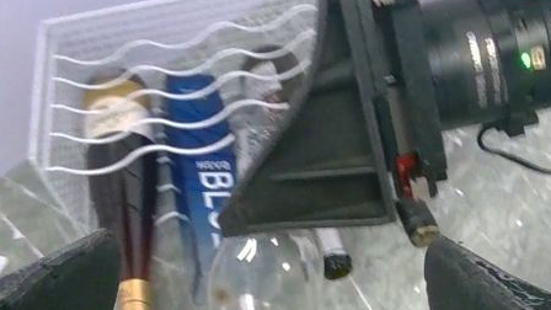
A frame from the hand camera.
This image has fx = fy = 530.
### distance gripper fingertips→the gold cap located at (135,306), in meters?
0.343 m

